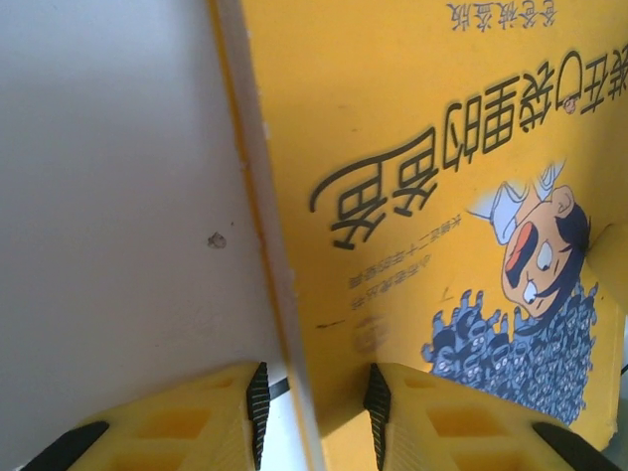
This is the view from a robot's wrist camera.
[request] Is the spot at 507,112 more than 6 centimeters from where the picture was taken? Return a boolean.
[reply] true
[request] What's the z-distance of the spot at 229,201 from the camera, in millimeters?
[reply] 81
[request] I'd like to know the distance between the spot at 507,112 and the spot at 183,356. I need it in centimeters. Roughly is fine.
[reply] 10
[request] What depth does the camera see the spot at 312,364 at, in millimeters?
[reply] 83
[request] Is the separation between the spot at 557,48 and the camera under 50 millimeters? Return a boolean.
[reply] false
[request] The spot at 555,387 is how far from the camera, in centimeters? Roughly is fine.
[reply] 14
